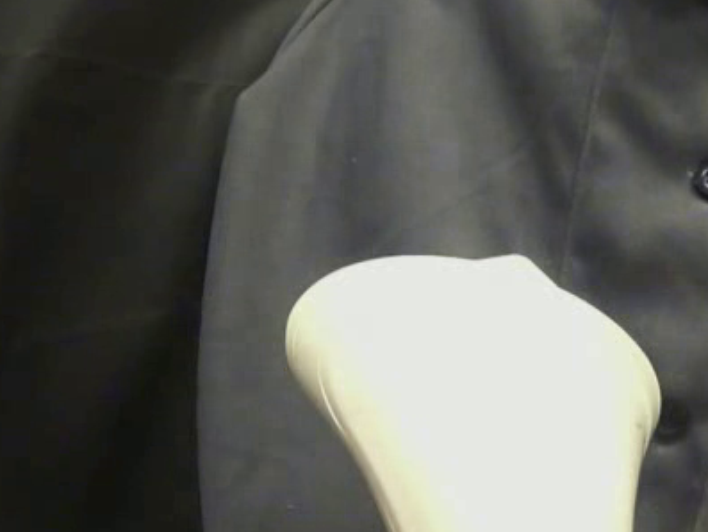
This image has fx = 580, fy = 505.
- How much distance separates the camera from the white garment steamer seen at (489, 472)? In cm, please. Answer in a sentence.
- It's roughly 10.3 centimetres from the lens.
- Is the spot at (214, 20) farther from the camera than the spot at (391, 74), or is it the other way around? Tell me briefly.
- The spot at (214, 20), I'd say.
- camera to the spot at (259, 432) distance pls
In cm, please. Answer in a sentence.
- It's about 23.5 centimetres away.
- What's the range from the camera to the spot at (566, 224)? In cm, please. Tell me briefly.
- About 20.3 centimetres.
- What depth would a depth sensor at the camera report for the spot at (669, 452)? In cm, please. Answer in a sentence.
- It's 17.2 centimetres away.
- From this vantage point, how far off is the spot at (234, 31)? In cm, please. Tell me briefly.
- Approximately 85.9 centimetres.
- Need depth of the spot at (469, 54) from the camera. In cm, please. Answer in a sentence.
- Its depth is about 23.2 centimetres.
